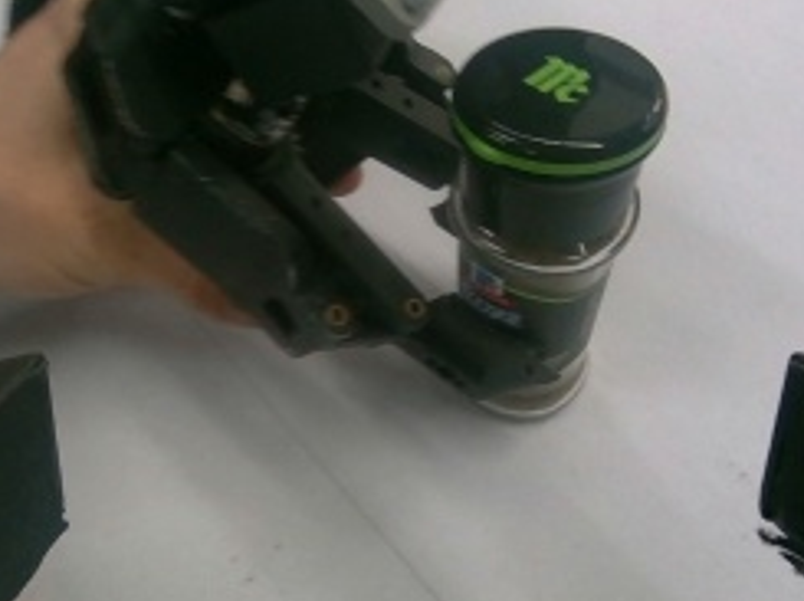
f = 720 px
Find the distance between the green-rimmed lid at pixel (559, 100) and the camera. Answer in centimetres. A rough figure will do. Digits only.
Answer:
13
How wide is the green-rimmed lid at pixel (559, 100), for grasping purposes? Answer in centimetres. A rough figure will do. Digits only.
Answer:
4
